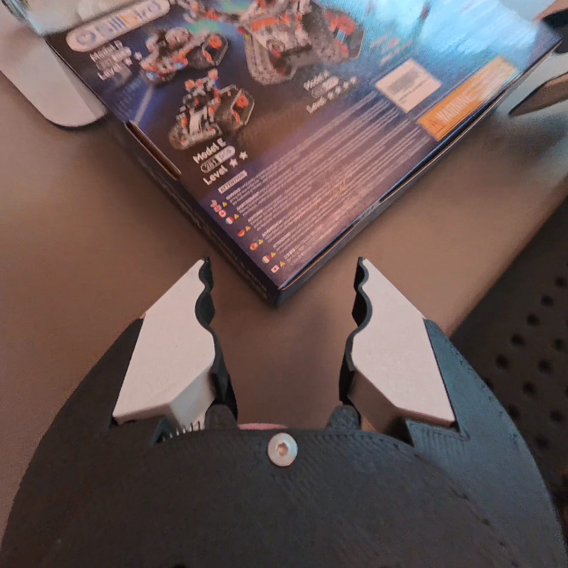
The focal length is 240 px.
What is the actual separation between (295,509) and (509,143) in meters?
0.349

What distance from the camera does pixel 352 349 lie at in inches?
3.01

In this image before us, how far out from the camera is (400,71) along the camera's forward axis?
0.170m

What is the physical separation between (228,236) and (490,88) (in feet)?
0.714

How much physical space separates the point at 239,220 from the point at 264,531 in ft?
0.398

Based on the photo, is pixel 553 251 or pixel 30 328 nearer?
pixel 30 328

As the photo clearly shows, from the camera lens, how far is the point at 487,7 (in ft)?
0.647

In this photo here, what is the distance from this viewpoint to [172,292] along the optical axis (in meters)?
0.102

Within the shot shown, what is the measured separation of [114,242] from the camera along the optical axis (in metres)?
0.184

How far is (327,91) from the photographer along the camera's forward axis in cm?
15.9

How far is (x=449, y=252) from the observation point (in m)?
0.206

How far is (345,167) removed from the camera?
146 millimetres

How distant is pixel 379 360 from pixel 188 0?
0.262 meters

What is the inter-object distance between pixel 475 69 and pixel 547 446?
26.4cm

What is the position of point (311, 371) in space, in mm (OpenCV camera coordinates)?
(19, 64, 173)

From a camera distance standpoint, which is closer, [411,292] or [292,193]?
[292,193]

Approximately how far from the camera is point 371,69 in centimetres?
16.8

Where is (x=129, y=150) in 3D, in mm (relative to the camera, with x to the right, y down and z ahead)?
(-123, -106, 188)

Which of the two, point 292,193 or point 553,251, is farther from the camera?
point 553,251

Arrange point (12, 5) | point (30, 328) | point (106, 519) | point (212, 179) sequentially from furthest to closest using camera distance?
point (12, 5), point (30, 328), point (212, 179), point (106, 519)

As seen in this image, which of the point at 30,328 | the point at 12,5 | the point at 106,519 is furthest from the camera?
the point at 12,5

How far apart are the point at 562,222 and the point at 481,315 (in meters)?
0.118

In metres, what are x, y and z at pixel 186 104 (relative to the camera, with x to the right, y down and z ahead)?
(-0.060, -0.111, 0.147)
